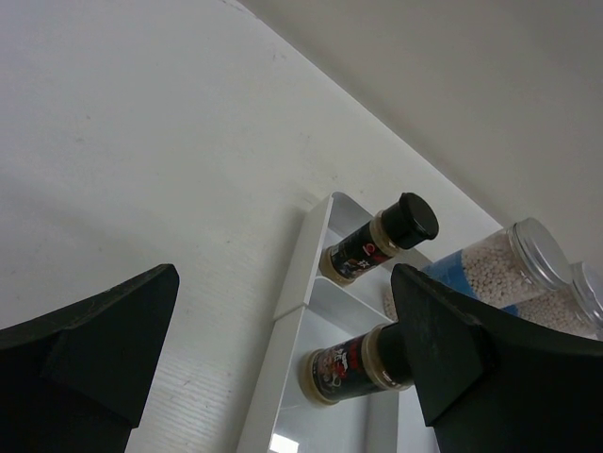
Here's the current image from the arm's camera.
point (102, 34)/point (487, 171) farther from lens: point (487, 171)
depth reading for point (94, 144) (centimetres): 27
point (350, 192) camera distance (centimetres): 44
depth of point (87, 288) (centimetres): 22
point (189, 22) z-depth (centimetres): 41
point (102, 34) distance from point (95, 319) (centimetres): 33
